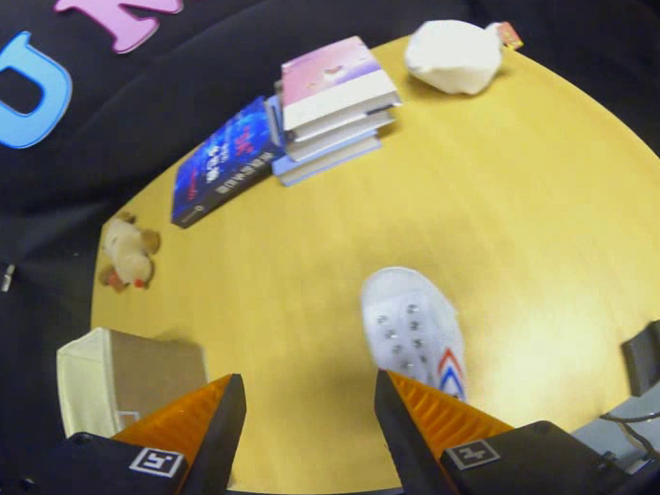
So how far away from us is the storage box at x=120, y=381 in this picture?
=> Around 25.2 centimeters.
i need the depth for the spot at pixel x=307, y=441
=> Around 29.0 centimeters.
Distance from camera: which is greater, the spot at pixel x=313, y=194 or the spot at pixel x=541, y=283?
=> The spot at pixel x=313, y=194.
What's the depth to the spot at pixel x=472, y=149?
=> Around 34.9 centimeters.
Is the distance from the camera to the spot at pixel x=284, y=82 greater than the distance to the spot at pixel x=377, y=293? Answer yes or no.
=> Yes.
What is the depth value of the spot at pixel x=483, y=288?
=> Around 28.1 centimeters.
